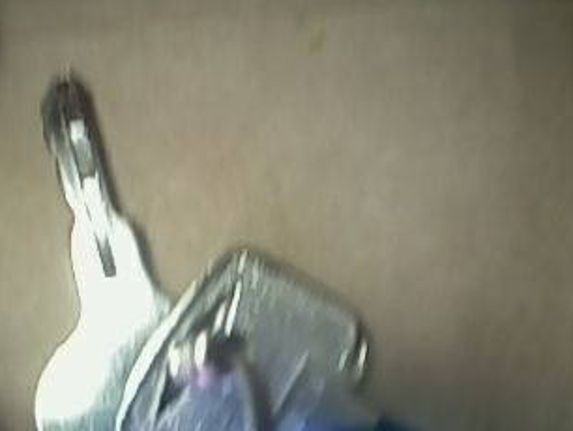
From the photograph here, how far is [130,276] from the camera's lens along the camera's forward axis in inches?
2.75

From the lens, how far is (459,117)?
0.077 meters

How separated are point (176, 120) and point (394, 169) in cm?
2.6

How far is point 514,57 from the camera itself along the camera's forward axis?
0.260 ft

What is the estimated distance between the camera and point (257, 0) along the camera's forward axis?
78mm

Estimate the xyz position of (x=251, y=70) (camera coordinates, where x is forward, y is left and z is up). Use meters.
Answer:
(0.076, 0.004, 0.017)

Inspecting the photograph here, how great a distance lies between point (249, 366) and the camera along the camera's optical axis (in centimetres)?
6.6

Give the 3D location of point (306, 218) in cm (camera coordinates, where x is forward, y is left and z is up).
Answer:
(7.4, -0.2, 0.0)

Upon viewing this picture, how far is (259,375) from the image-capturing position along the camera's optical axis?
0.066 metres

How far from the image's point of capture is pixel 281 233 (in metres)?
0.073

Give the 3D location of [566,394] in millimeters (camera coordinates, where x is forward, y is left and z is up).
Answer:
(72, -32, -20)

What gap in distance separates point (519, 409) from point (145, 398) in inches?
1.68

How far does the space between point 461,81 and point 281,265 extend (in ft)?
0.102

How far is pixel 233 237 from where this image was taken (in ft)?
0.237

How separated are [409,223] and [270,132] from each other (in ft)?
0.064

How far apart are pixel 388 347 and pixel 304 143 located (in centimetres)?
2.6

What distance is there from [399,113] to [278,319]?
2.9cm

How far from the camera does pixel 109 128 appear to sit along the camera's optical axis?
74mm
